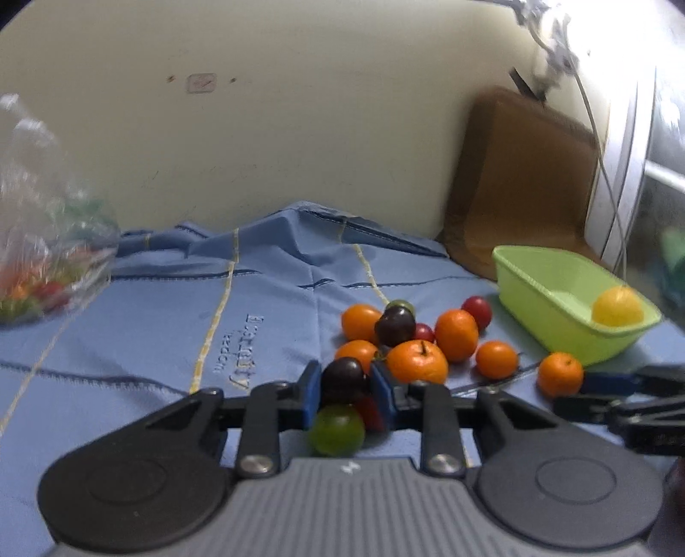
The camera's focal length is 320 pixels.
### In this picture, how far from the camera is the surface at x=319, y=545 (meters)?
around 0.037 m

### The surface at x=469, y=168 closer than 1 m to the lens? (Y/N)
Y

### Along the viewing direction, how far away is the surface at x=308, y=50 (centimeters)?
around 29.4 cm

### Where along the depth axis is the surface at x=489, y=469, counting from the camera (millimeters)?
around 52 mm

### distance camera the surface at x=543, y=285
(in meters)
around 0.354 m

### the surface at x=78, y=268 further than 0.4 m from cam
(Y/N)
N

